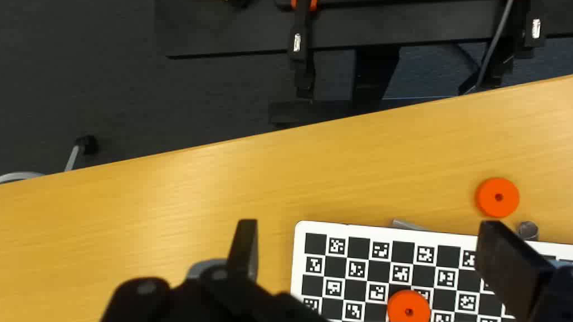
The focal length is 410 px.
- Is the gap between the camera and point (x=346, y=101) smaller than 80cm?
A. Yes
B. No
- B
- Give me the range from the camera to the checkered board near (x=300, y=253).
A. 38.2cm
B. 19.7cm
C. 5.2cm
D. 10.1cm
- A
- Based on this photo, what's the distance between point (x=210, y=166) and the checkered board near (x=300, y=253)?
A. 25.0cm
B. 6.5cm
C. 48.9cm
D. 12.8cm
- D
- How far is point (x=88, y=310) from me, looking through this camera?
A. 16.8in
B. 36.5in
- A
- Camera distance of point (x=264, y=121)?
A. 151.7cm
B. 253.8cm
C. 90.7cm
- A
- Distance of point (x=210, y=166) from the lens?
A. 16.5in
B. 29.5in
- A
